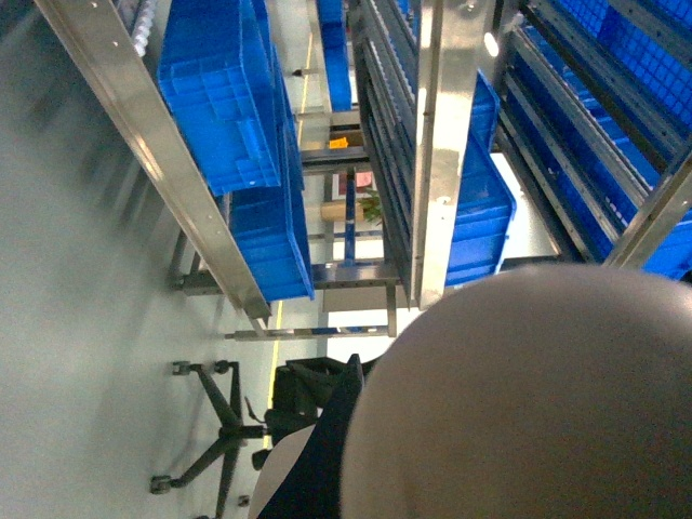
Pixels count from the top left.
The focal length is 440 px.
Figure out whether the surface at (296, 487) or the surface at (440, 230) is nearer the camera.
surface at (296, 487)
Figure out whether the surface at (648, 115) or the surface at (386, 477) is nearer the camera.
surface at (386, 477)
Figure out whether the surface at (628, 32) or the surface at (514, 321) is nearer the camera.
surface at (514, 321)
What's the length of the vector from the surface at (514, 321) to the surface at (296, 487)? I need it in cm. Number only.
6.4
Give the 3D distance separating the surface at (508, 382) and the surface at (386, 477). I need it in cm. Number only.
2.5
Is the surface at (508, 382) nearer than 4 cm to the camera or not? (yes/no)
no
